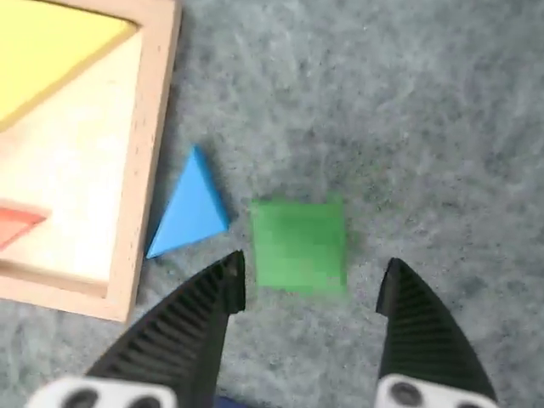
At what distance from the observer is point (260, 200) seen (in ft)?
0.493

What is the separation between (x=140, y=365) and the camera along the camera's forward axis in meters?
0.079

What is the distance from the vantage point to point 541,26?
0.135 metres

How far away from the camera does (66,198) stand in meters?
0.147

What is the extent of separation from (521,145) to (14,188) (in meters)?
0.192

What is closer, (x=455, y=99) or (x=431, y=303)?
(x=431, y=303)

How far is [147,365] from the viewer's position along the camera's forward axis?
7.9 cm

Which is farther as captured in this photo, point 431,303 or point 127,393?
point 431,303

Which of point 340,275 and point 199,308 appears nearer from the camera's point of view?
point 199,308

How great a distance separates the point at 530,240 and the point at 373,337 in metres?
0.073

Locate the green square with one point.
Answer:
[297, 245]

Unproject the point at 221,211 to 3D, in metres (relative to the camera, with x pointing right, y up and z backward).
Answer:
(-0.017, -0.004, -0.144)

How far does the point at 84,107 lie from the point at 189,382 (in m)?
0.107

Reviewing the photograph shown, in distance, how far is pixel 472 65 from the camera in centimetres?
13.8

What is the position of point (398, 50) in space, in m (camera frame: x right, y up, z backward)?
(0.046, 0.053, -0.137)

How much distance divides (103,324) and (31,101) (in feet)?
0.301

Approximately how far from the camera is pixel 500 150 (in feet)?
0.475

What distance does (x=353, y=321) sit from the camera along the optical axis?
16.2 centimetres
